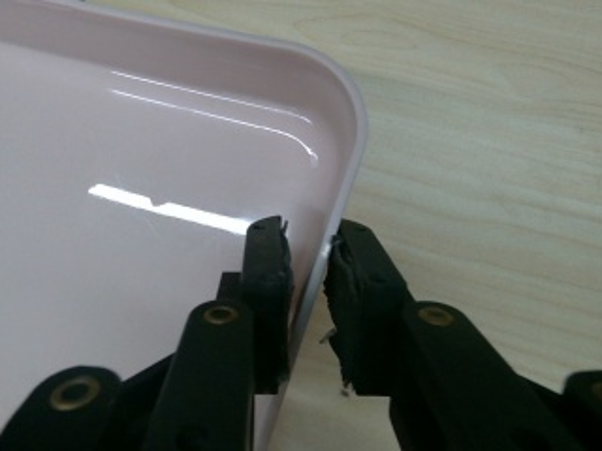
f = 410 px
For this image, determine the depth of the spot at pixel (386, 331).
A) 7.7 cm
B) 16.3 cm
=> A) 7.7 cm
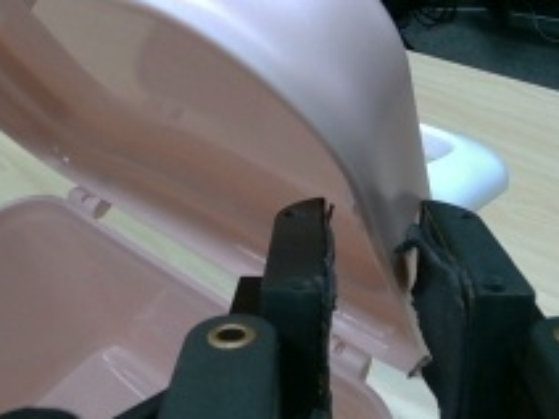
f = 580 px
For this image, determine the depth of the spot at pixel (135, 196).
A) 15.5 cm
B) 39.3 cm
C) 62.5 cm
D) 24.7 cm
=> D) 24.7 cm
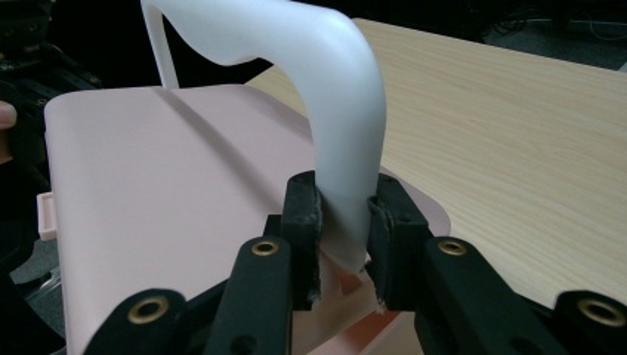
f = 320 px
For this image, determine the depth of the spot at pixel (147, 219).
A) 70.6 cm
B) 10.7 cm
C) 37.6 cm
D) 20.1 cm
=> B) 10.7 cm
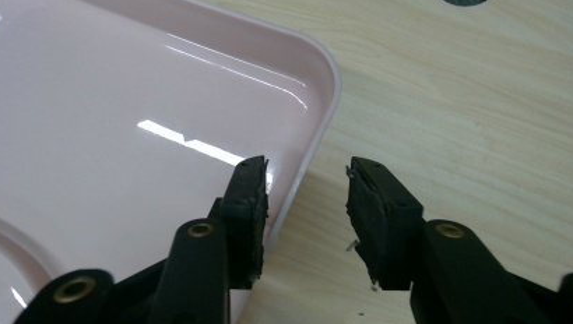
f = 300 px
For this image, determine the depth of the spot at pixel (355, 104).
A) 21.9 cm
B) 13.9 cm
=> A) 21.9 cm
